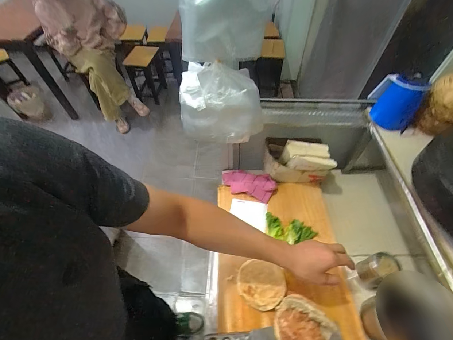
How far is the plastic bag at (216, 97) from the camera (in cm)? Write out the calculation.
Edges: (179, 101), (260, 102)
Actual size: about 19.5 cm
Size in pixels = sqrt((260 - 179)^2 + (102 - 101)^2) = 81 px
Focal length: about 230 px
Distance = focal length * actual size / size in pixels = 230 * 19.5 / 81 = 55.4 cm
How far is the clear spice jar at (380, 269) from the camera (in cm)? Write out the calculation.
Edges: (360, 282), (394, 256)
Actual size: about 10.6 cm
Size in pixels = sqrt((394 - 360)^2 + (282 - 256)^2) = 43 px
Distance = focal length * actual size / size in pixels = 230 * 10.6 / 43 = 56.7 cm
